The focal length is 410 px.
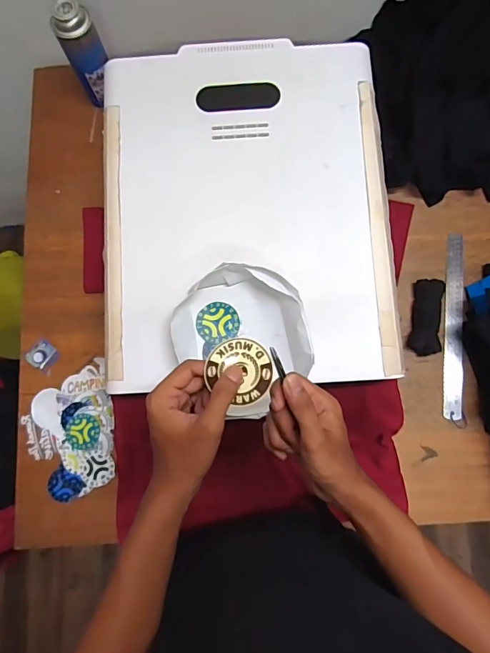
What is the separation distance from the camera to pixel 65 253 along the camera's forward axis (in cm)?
75.5

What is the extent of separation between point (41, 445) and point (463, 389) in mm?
710

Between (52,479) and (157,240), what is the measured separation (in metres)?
0.43

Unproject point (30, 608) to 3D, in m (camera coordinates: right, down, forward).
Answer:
(-0.709, 0.931, 1.362)

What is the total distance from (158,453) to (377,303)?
0.35 meters

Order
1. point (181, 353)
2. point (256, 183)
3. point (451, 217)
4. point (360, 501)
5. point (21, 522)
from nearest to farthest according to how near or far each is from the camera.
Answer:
point (360, 501)
point (181, 353)
point (256, 183)
point (21, 522)
point (451, 217)

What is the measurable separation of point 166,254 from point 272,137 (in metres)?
0.23

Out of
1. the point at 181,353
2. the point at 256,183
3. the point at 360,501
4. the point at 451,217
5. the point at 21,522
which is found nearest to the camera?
the point at 360,501

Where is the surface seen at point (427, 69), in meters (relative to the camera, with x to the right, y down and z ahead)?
(0.302, -0.425, 0.682)

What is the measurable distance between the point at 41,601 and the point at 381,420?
1380 millimetres

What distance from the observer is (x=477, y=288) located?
70.8 centimetres

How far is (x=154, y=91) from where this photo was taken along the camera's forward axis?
602 mm

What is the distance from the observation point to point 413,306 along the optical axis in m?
0.72

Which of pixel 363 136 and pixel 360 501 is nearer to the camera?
pixel 360 501

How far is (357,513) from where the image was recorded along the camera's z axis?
392 mm

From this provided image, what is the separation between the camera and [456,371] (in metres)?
0.70

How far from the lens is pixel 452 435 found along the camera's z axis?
2.222 ft

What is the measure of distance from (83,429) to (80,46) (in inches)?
25.21

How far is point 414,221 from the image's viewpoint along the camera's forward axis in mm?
742

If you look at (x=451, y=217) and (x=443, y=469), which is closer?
(x=443, y=469)

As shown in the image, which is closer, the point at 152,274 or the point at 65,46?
the point at 152,274

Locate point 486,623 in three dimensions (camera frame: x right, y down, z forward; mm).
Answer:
(208, 255, 354)

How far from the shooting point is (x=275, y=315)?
54.4cm
